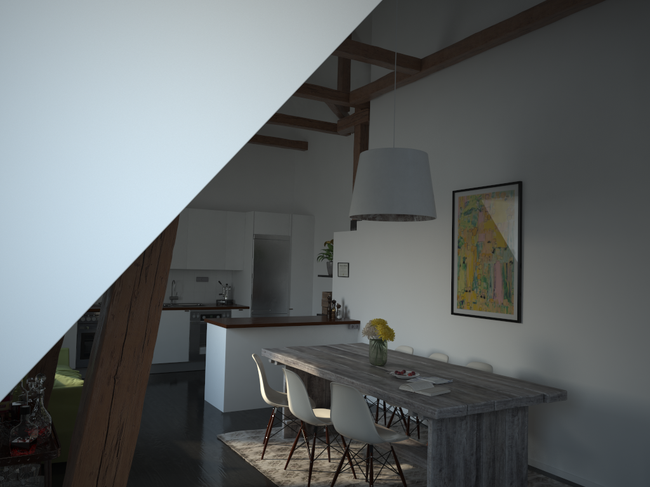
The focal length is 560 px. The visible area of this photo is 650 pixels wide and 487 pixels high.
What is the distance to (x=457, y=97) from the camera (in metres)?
5.43

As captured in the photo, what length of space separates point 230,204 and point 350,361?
5172 mm

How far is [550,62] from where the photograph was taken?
14.8ft

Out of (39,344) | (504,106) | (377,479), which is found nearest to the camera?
(39,344)

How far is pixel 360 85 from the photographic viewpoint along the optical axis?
811 cm

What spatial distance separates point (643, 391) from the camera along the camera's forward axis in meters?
3.77

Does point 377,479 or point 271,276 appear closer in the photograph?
point 377,479

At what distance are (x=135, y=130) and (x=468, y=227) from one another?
14.5ft

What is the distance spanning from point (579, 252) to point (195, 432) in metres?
3.64

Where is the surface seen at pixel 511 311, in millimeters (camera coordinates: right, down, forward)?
(1568, 567, 4722)

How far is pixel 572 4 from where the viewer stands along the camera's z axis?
4.08 metres

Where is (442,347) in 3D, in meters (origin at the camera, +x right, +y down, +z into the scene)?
(1.14, 1.01, 5.47)

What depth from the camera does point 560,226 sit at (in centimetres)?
438

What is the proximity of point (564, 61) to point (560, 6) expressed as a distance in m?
0.43

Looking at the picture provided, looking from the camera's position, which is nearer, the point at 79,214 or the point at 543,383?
the point at 79,214

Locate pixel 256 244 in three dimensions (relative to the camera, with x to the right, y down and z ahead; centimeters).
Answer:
(-104, 1, 854)

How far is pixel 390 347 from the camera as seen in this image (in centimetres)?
618

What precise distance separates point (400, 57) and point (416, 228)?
1.72m

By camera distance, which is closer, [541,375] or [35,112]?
[35,112]

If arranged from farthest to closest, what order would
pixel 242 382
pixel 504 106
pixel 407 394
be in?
pixel 242 382, pixel 504 106, pixel 407 394

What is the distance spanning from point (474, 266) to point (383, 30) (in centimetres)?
312

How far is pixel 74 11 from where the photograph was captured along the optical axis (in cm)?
107

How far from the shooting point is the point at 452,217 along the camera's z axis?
17.6 feet
